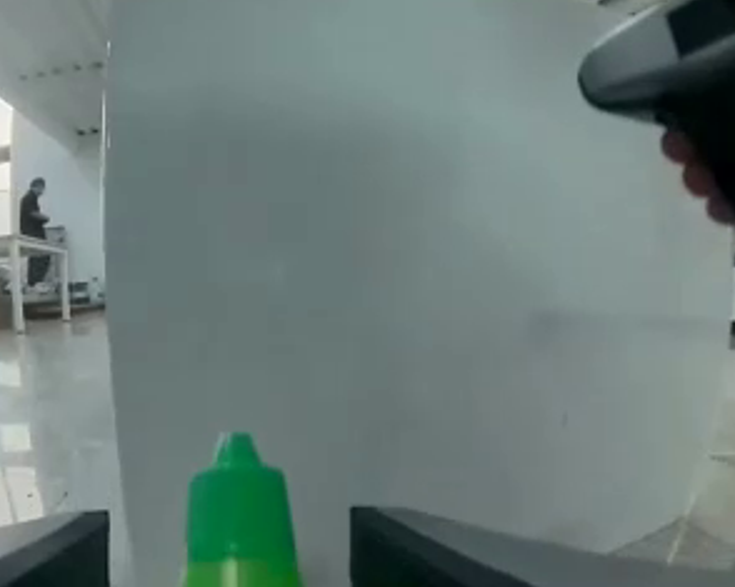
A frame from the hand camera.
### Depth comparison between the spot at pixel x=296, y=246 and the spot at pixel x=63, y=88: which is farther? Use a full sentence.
Of the two, the spot at pixel x=296, y=246 and the spot at pixel x=63, y=88, the farther is the spot at pixel x=63, y=88.

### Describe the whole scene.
A large, plain pale grey surface fills most of the view, with a green pointed cap between two dark gripper jaws at the bottom. At the left, a person in dark clothes stands near a white table in a bright room with a shiny floor. A dark, rounded device juts in at the upper right.

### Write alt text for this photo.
A green pointed cap sits between dark gripper jaws in front of a plain pale grey surface.

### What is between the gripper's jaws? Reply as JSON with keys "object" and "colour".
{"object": "pointed cap", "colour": "green"}

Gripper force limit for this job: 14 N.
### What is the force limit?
The gripper force limit for this job is 14 N.

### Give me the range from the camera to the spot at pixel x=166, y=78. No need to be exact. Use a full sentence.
Along the camera's viewing axis, the spot at pixel x=166, y=78 is 213mm out.

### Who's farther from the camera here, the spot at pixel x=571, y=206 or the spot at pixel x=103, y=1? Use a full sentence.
Ranking the spot at pixel x=571, y=206 and the spot at pixel x=103, y=1 by depth, the farther comes out as the spot at pixel x=103, y=1.

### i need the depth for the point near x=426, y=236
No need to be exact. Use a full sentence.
Seen from the camera, the point near x=426, y=236 lies at a depth of 285mm.

